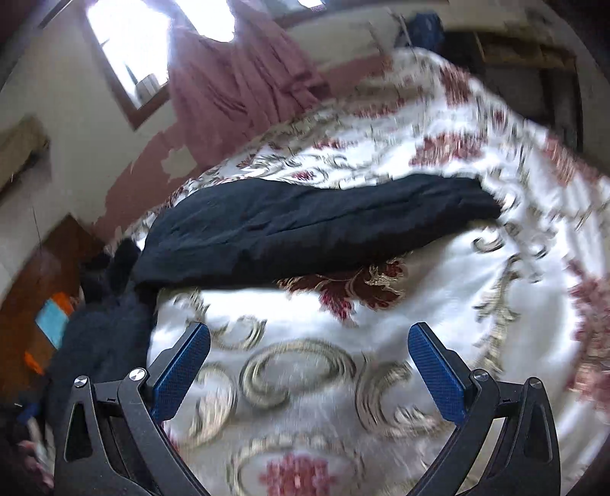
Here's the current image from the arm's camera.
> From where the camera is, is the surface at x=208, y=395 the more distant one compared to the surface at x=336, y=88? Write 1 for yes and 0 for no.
0
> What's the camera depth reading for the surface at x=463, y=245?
about 174 mm
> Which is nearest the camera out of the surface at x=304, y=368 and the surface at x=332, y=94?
the surface at x=304, y=368
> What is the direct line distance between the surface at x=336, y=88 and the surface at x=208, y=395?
about 1082 mm
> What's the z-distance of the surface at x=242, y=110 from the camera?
about 838 mm
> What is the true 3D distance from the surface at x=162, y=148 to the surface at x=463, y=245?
about 1286 mm
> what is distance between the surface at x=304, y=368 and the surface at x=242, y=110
about 1023 mm
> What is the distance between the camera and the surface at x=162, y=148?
about 950 mm
